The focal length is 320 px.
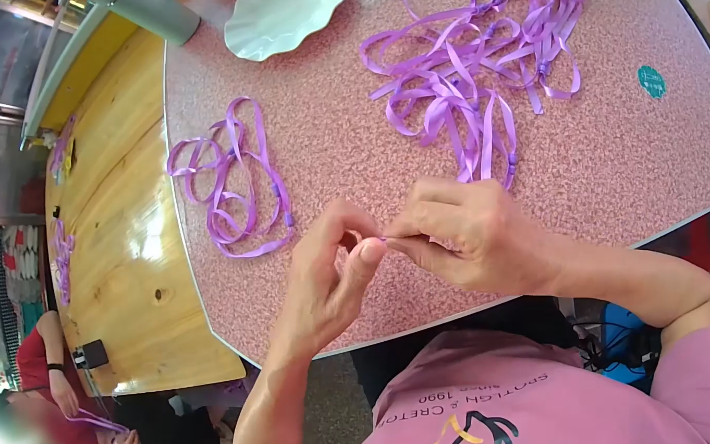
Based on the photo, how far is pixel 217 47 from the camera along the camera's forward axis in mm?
426

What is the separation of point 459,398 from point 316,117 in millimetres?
340

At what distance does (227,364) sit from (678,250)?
1.399 meters

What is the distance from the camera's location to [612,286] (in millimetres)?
196

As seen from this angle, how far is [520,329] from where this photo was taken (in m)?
0.386

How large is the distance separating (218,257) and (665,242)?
1.306 metres

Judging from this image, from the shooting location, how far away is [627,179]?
0.840ft

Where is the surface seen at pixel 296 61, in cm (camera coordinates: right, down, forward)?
(-8.4, -20.8, 37.9)

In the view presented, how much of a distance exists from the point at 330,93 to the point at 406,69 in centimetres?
9.3

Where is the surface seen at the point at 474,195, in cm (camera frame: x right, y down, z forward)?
(7.9, -1.8, 20.3)

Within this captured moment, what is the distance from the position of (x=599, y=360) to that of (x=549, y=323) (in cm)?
35.9

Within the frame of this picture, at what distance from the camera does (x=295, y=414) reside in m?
0.296

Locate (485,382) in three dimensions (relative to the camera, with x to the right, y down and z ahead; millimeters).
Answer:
(123, 158, 267)

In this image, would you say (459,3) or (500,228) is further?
(459,3)

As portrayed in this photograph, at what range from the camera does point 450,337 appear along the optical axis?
0.415m

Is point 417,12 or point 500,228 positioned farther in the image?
point 417,12

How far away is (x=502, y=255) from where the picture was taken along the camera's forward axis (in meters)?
0.191

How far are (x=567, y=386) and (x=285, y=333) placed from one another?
0.799ft

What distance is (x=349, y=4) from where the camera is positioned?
359 mm

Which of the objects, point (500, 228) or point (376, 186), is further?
point (376, 186)

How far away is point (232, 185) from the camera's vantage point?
0.402 meters
